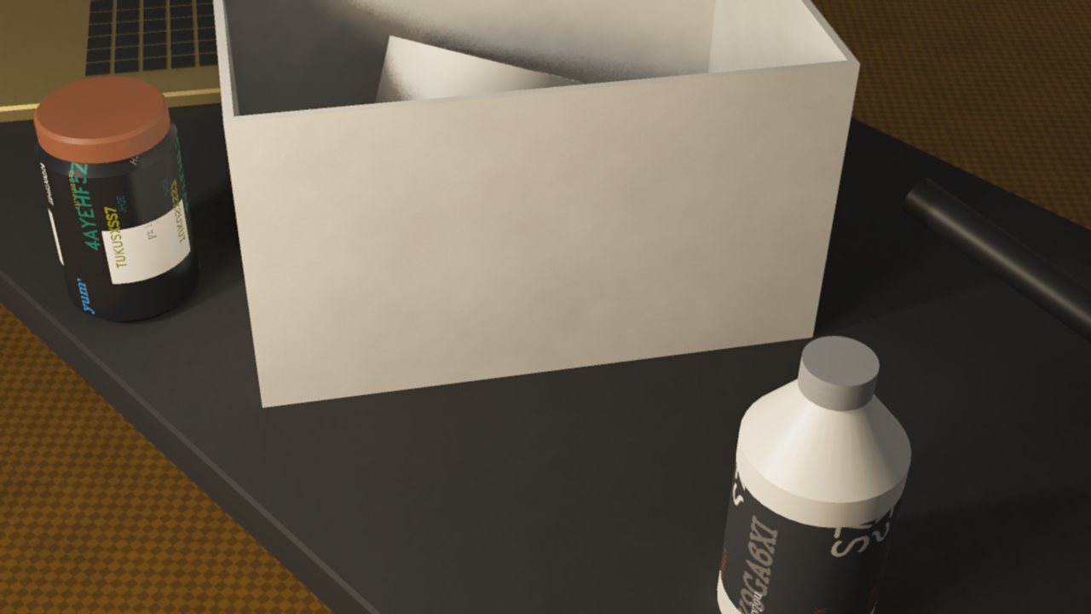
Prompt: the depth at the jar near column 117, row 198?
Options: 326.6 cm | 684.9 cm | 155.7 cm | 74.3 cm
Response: 74.3 cm

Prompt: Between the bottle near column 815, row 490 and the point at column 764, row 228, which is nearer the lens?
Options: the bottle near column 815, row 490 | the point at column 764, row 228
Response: the bottle near column 815, row 490

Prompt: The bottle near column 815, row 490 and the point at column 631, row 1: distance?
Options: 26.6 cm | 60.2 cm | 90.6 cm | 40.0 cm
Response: 40.0 cm

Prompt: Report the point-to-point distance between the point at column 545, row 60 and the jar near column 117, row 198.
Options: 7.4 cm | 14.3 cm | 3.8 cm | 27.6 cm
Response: 27.6 cm

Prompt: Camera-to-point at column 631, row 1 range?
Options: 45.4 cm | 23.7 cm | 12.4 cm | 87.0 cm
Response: 87.0 cm

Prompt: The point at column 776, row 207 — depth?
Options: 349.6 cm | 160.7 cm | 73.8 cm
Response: 73.8 cm

